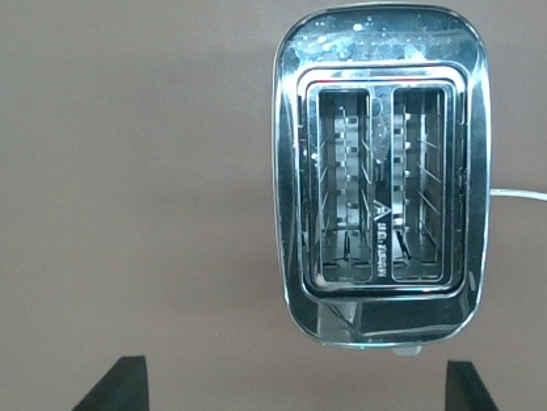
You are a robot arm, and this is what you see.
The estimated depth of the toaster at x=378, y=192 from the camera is 358 millimeters.
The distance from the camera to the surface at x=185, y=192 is 564 millimeters.
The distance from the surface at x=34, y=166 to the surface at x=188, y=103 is 183 millimeters.
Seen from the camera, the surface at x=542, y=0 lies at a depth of 474 millimeters.
